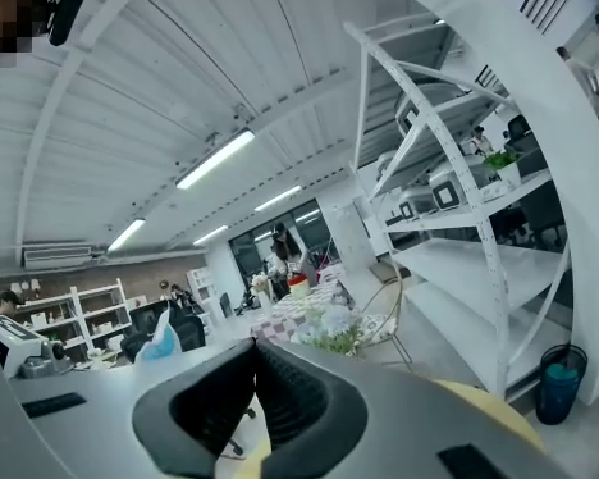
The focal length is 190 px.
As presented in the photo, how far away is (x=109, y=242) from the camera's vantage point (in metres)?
3.03

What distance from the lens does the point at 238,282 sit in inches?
185.58

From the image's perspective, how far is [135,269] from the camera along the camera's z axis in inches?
149.60

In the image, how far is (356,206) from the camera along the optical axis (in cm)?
526.1

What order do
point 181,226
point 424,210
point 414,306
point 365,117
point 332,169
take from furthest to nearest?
point 332,169 → point 181,226 → point 414,306 → point 424,210 → point 365,117

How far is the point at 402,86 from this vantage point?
66.1 centimetres

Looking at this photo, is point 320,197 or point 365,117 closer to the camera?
point 365,117

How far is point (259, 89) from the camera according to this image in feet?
5.97

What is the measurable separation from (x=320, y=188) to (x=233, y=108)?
368.2 cm

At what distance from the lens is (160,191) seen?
8.588ft

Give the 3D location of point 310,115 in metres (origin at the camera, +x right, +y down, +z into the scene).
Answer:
(0.223, -1.858, 2.692)

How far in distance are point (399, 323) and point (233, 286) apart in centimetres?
389.2

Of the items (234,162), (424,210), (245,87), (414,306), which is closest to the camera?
(424,210)

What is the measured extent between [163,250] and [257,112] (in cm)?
439.0

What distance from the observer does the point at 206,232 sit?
461.6cm

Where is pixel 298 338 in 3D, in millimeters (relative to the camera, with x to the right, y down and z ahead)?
(4, 217, 399)

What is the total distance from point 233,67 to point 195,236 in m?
4.19

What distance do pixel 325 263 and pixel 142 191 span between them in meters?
4.68

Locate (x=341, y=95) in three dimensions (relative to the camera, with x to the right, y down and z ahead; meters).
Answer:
(0.679, -2.069, 2.491)

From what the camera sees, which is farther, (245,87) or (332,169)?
(332,169)

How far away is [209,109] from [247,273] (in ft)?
12.92

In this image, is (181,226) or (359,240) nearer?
(181,226)

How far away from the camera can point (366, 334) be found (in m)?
1.26
